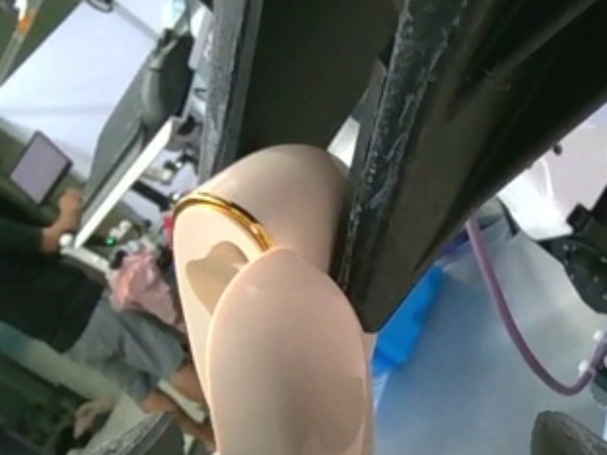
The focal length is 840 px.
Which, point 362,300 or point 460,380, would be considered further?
point 460,380

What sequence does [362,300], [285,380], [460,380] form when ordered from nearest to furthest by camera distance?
1. [285,380]
2. [362,300]
3. [460,380]

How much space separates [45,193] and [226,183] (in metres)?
3.87

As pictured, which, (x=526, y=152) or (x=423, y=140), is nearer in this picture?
(x=423, y=140)

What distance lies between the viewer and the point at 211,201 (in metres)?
0.12

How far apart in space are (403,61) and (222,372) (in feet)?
0.16

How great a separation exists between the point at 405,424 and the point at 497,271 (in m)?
0.19

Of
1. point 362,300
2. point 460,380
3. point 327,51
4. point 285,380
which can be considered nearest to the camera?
point 285,380

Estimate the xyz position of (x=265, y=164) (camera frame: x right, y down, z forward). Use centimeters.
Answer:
(-0.5, -0.9, 12.8)

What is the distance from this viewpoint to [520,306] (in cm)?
77.6

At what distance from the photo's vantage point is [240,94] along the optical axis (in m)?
0.14

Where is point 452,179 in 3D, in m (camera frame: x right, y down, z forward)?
(0.024, -0.007, 0.132)

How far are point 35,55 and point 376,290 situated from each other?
3913 millimetres

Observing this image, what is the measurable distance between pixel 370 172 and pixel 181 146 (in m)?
0.68

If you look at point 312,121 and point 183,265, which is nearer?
point 183,265

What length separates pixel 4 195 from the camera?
4.16 metres

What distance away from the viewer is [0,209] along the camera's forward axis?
3.94 m

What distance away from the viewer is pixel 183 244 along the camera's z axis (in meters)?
0.13

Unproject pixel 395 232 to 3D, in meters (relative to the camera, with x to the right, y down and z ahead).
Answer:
(0.014, 0.001, 0.125)

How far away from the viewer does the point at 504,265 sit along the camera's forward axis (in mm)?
862

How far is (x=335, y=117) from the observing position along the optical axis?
0.523 feet

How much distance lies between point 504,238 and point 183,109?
36.4cm

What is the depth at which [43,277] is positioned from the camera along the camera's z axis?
3357 mm
